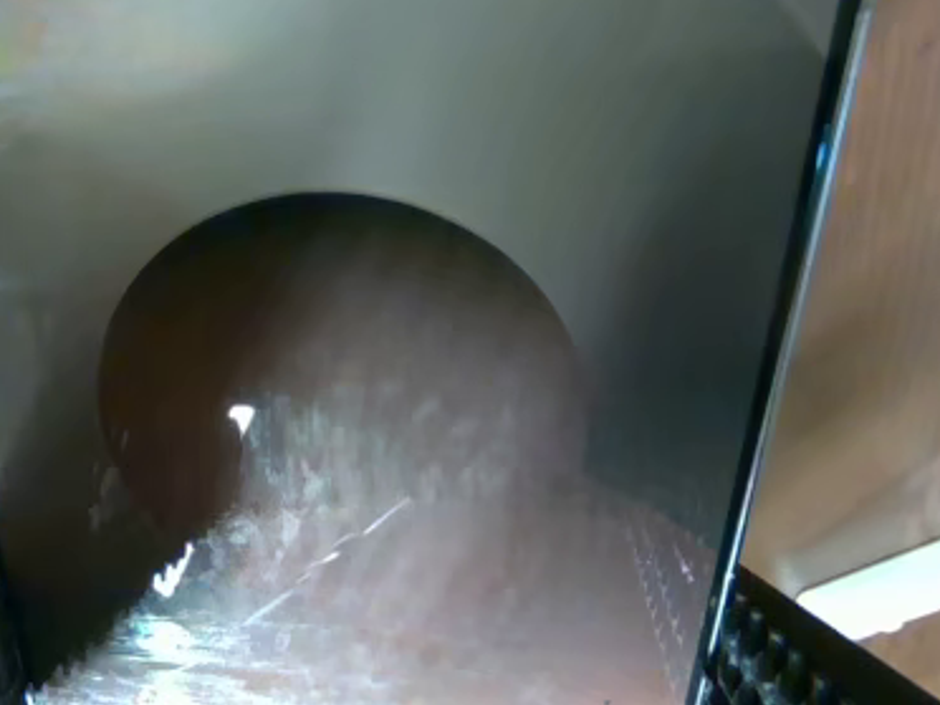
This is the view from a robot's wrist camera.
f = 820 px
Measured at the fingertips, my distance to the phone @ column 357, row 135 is 5.6 centimeters.
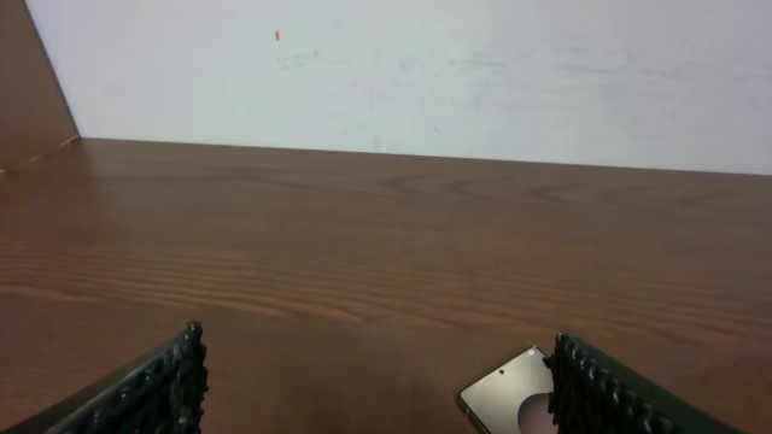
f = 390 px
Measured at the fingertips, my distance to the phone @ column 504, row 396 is 20.0 centimeters.
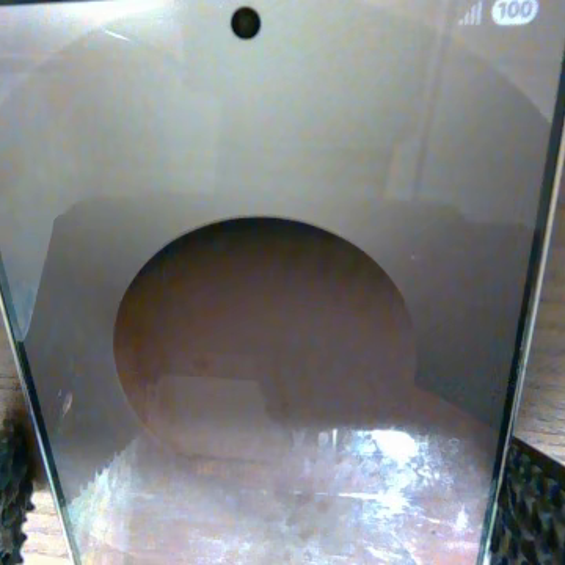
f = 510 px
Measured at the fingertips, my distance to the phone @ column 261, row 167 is 5.7 centimeters.
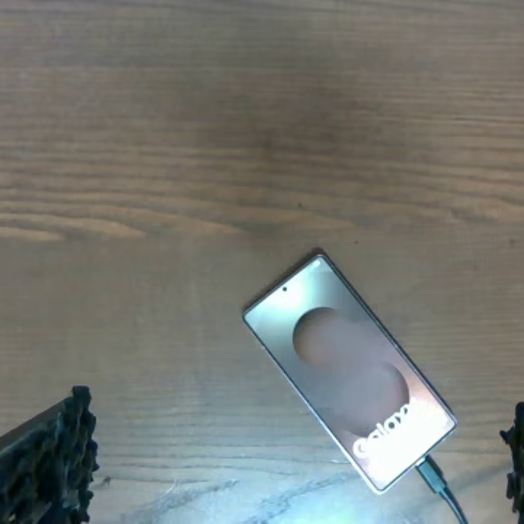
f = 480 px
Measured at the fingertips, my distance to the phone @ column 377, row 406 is 26.4 centimeters.
